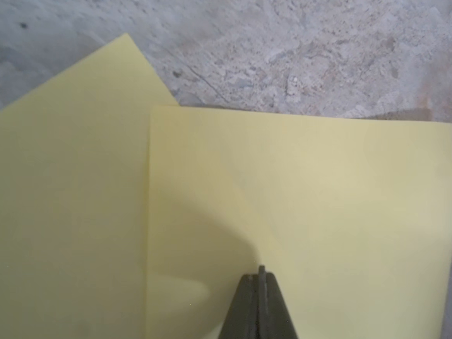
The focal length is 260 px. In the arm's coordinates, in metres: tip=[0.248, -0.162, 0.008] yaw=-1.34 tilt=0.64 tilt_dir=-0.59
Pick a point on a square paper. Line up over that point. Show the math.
Square paper: pixel (300, 192)
Where the gripper would land: (259, 279)
Error right in the image ≈ 0.015 m
Error up in the image ≈ 0.029 m
Image right, in the arm's axes = (cos(yaw), sin(yaw)) = (cos(-1.34), sin(-1.34)) = (0.229, -0.973)
Image up, in the arm's axes = (-sin(yaw), cos(yaw)) = (0.973, 0.229)
Move = error right · image right + error up · image up = 0.015 · (0.229, -0.973) + 0.029 · (0.973, 0.229) = (0.032, -0.008) m
New position = tip + move = (0.248, -0.162) + (0.032, -0.008) = (0.280, -0.170) m
Length of the move = √(0.032² + (-0.008)²) = 0.033 m
Already lined up (within 0.02 m)? 0.033 ≥ 0.02, so no
